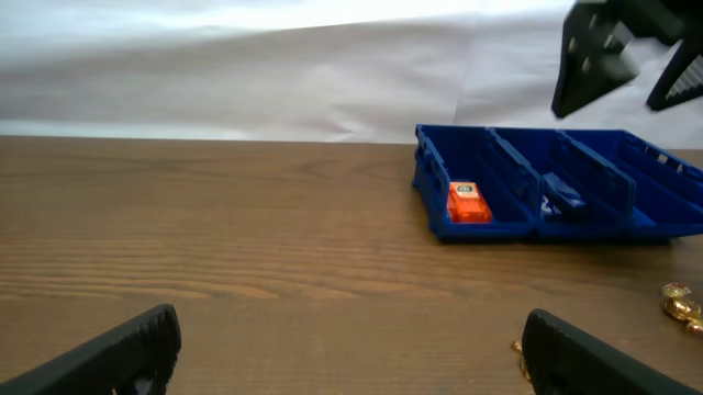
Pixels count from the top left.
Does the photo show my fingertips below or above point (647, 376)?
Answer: Above.
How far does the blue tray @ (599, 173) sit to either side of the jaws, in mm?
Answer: Right: 272 millimetres.
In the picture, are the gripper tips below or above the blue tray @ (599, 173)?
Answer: Below.
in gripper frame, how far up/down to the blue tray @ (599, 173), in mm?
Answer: Down: 81 millimetres.
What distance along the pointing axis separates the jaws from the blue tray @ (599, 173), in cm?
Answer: 32.2 centimetres.
